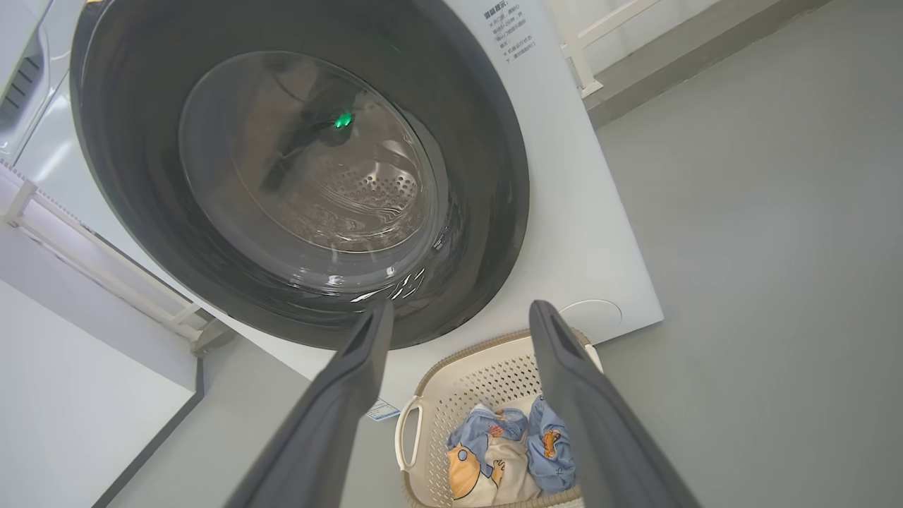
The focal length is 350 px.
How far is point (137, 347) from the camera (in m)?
1.451
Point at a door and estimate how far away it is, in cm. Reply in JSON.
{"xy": [297, 170], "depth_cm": 42.8}
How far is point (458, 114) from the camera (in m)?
0.314
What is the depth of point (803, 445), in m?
0.359
